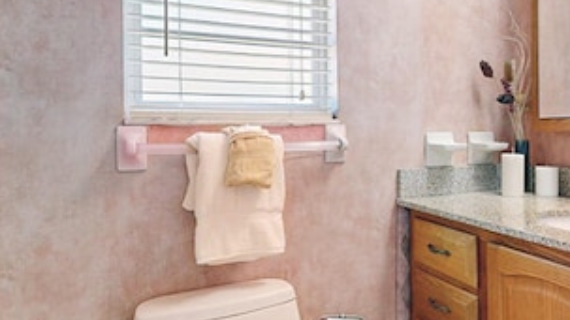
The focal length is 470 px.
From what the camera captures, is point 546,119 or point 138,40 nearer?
point 138,40

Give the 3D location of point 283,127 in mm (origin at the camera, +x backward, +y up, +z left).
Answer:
(-1585, 116, -7)

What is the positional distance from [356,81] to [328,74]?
107mm

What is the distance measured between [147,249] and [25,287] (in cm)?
31

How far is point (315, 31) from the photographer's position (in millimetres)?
1640

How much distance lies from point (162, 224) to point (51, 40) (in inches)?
23.8

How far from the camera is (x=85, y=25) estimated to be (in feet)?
4.53

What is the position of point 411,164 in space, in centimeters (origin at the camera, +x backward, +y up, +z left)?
(-175, -1, -50)

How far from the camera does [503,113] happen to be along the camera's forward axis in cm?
189

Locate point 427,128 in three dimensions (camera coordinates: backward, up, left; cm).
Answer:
(-177, 13, -57)

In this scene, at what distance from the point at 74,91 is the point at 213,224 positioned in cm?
54

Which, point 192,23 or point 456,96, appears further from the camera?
point 456,96

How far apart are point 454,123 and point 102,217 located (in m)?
1.29

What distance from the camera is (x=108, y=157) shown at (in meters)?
1.43

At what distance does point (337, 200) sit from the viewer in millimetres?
1661

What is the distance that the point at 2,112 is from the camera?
134cm

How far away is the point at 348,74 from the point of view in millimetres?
1649

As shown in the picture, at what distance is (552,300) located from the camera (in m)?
1.13

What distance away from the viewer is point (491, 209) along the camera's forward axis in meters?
1.47

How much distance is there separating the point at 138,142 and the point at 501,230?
1.06 meters

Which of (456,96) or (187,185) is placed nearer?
(187,185)
